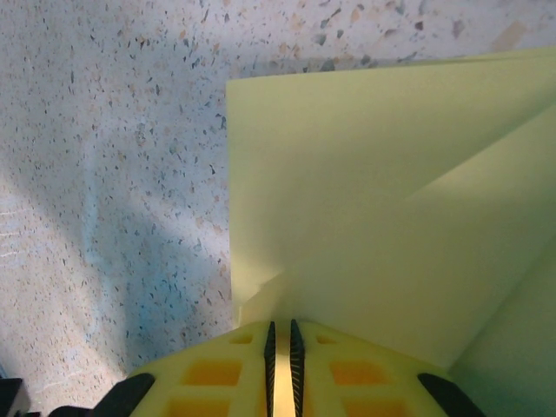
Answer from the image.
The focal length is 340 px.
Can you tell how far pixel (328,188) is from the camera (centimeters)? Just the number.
8.1
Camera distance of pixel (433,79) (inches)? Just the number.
2.5
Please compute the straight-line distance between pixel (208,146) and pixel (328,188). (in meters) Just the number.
0.046
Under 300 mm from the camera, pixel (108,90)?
Yes.
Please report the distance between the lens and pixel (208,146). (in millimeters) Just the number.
107
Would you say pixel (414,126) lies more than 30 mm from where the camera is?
Yes.
